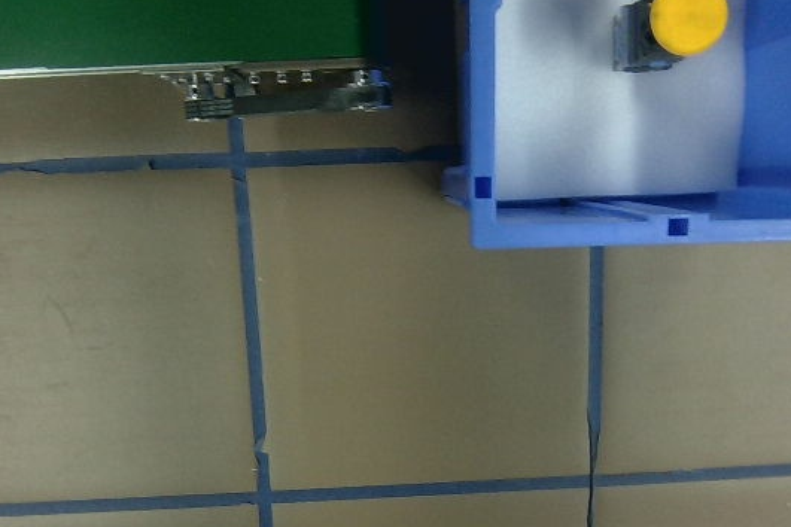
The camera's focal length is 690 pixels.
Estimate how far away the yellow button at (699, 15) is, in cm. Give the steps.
Physical size ≈ 3.8 cm
Edges: (651, 15), (727, 15)
Size in pixels = 727 - 651 = 76 px
Depth = focal length · physical size / size in pixels = 690 · 3.8 / 76 = 34.5 cm
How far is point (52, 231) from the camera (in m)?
0.462
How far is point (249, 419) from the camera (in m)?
0.493
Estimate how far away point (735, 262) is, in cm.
48.2
